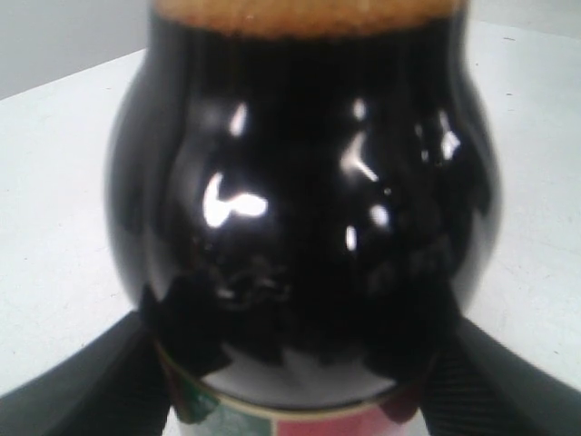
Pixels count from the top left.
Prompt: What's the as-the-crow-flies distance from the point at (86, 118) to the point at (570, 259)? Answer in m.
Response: approximately 0.427 metres

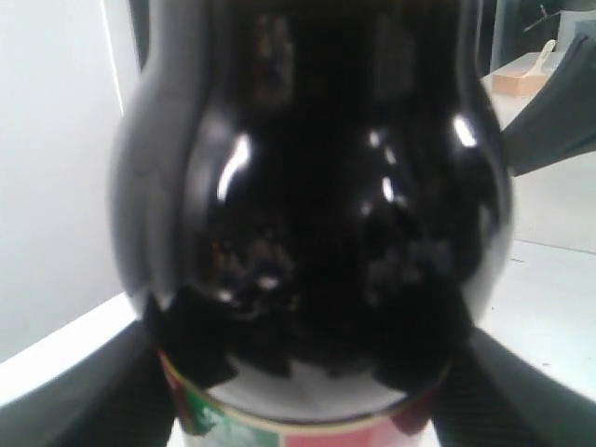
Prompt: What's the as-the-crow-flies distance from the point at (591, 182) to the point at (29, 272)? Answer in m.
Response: approximately 0.994 metres

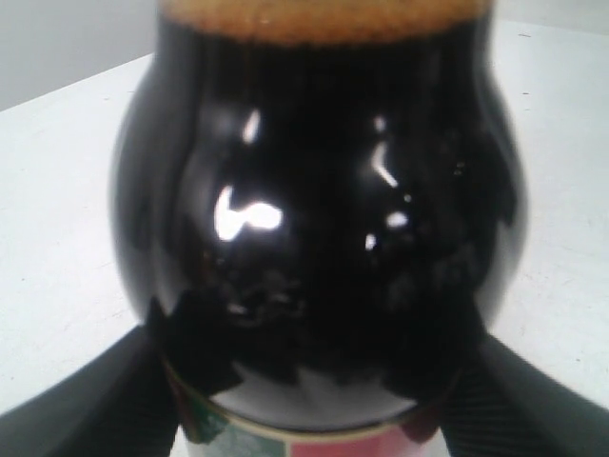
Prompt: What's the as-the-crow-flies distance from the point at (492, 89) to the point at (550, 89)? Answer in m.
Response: approximately 0.053 metres

